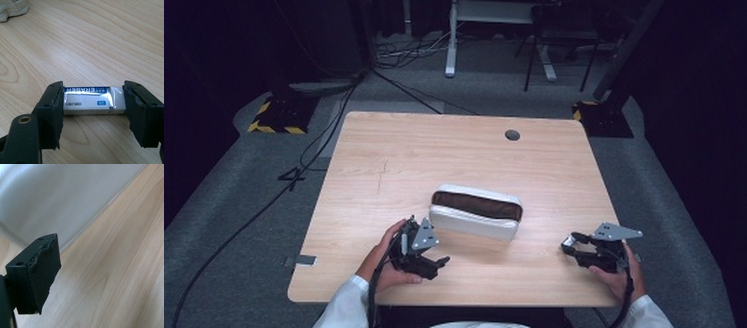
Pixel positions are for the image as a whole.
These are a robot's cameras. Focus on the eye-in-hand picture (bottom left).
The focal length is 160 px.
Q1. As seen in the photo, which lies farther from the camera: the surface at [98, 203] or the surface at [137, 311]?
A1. The surface at [98, 203]

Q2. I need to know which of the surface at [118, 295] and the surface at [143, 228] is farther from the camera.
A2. The surface at [143, 228]

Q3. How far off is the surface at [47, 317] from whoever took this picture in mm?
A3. Roughly 150 millimetres

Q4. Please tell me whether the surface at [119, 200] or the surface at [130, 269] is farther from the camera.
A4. The surface at [119, 200]

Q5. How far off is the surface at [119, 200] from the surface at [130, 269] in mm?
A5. Roughly 86 millimetres

